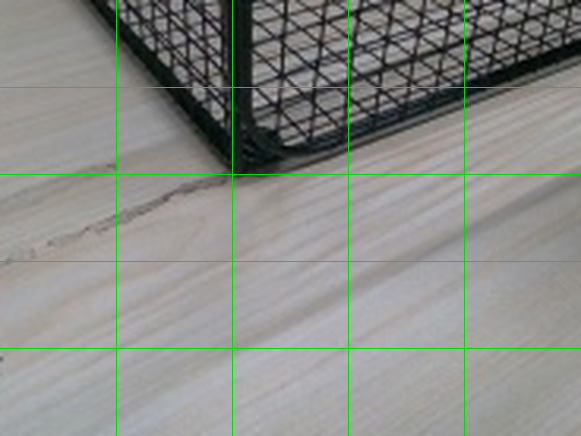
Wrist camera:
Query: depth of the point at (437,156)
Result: It's about 23.6cm away.
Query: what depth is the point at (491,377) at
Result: The depth is 17.4cm.
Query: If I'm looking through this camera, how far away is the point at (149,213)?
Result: Around 20.8cm.
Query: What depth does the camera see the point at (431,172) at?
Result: 22.9cm, roughly.
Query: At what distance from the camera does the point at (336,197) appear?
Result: The point at (336,197) sits about 21.8cm away.
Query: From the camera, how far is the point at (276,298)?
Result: Somewhere near 18.7cm.
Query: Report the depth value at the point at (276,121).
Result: Roughly 23.6cm.
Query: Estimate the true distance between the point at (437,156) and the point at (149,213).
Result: About 9.9cm.
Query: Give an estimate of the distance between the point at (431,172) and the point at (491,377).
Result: About 7.8cm apart.
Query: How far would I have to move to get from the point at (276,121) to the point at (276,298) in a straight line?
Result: About 7.4cm, straight-line.
